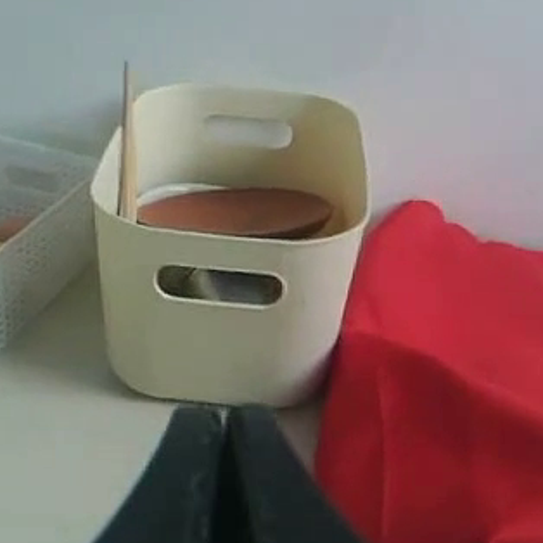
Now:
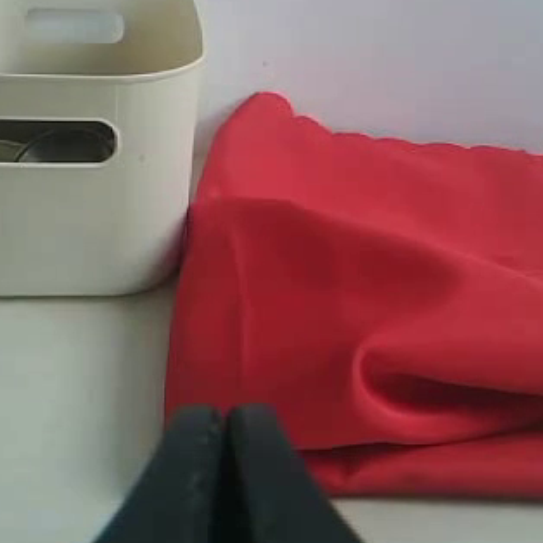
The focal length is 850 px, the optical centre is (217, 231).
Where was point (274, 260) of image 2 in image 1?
[416, 412]
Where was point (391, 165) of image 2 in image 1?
[537, 287]
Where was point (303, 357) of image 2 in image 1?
[437, 529]
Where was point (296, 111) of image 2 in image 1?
[447, 218]
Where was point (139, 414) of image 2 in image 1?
hidden
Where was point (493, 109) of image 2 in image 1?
out of view
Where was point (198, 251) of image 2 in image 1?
[345, 384]
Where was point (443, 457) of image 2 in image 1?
out of view
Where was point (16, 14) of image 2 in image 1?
[195, 119]
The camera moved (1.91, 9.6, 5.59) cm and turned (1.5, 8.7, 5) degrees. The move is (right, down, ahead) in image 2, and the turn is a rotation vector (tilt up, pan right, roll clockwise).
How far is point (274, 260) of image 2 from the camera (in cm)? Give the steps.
Match in image 1: (416, 412)
Lens distortion: small
Without the rotation = (416, 412) rotated by (-1.5, -8.7, -5) degrees = (300, 418)
Shift in y = 418 - 260 = 158 px
Pixels from centre = 418 - 231 = 187 px
Depth = (focal length × move down - pixels from centre × move ahead) / shift = (850 × 9.6 - 187 × 5.59) / 158 = (8160 - 1045.33) / 158 = 7114.67 / 158 = 45.0 cm
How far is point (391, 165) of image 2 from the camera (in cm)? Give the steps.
Match in image 1: (537, 287)
Lens distortion: small
Without the rotation = (537, 287) rotated by (-1.5, -8.7, -5) degrees = (402, 285)
Shift in y = 285 - 165 = 120 px
Pixels from centre = 285 - 231 = 54 px
Depth = (focal length × move down - pixels from centre × move ahead) / shift = (850 × 9.6 - 54 × 5.59) / 120 = (8160 - 301.86) / 120 = 7858.14 / 120 = 65.5 cm
